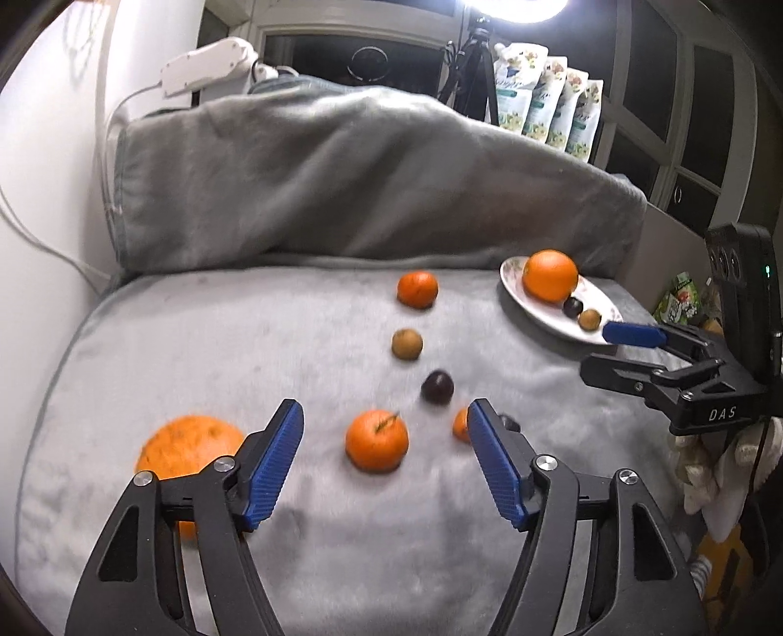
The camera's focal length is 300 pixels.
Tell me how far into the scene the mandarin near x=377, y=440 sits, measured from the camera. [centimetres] 15.7 centimetres.
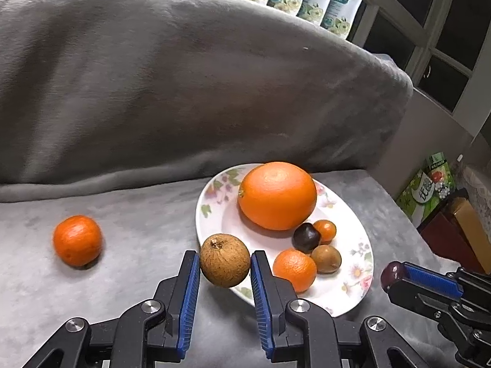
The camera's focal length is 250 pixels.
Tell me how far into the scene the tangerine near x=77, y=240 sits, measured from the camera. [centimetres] 15.7 centimetres.
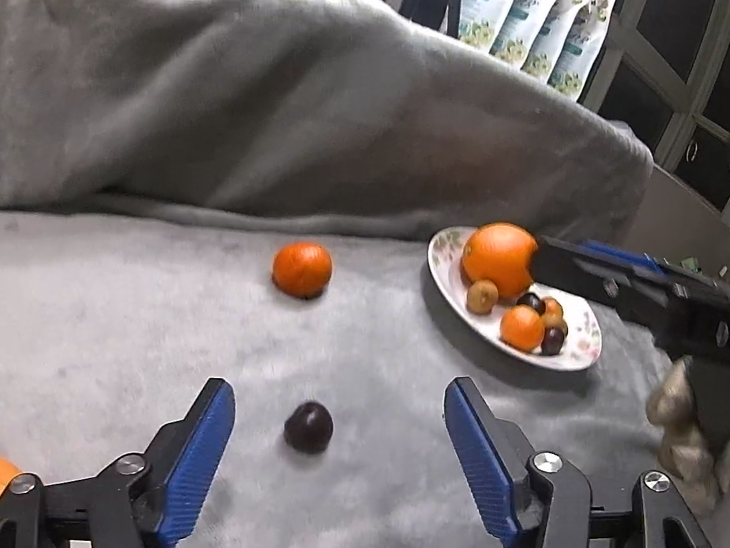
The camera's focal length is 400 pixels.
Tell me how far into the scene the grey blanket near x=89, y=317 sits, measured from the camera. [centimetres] 20.3 centimetres.
